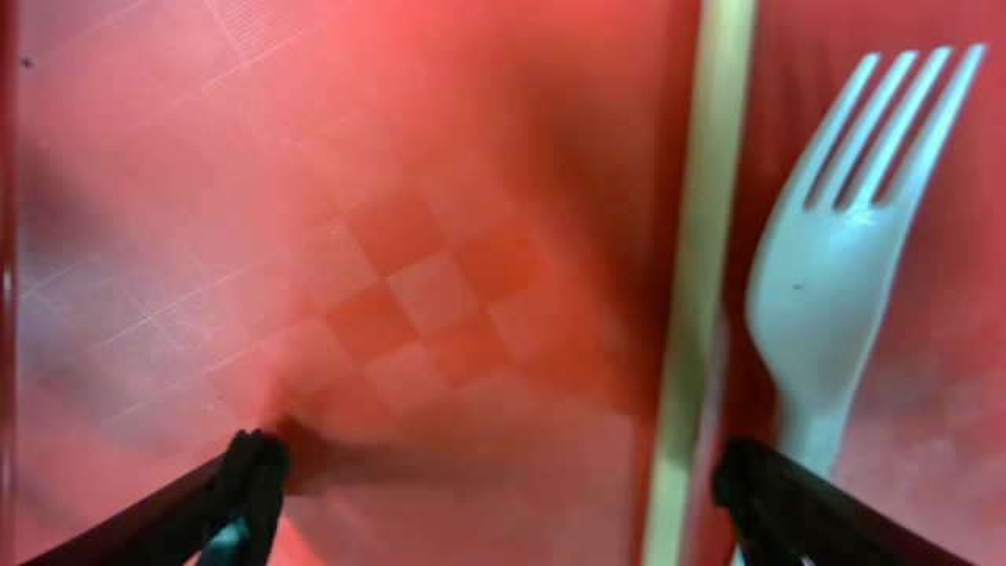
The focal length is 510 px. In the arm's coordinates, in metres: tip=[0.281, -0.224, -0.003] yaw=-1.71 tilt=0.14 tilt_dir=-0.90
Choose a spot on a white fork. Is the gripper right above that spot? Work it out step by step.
White fork: at (829, 249)
Spot straight below the gripper: (498, 449)
Error right in the picture ~ 0.055 m
Error up in the picture ~ 0.041 m
Picture right, in the arm's axes = (cos(yaw), sin(yaw)) = (cos(-1.71), sin(-1.71)) = (-0.139, -0.990)
Picture up, in the arm's axes = (-sin(yaw), cos(yaw)) = (0.990, -0.139)
Move = error right * picture right + error up * picture up = 0.055 * (-0.139, -0.990) + 0.041 * (0.990, -0.139) = (0.033, -0.060) m
New position = tip + move = (0.281, -0.224) + (0.033, -0.060) = (0.314, -0.284) m
Distance to move = sqrt(0.033**2 + (-0.060)**2) = 0.068 m
Lined up (within 0.02 m)? 0.068 >= 0.02, so no
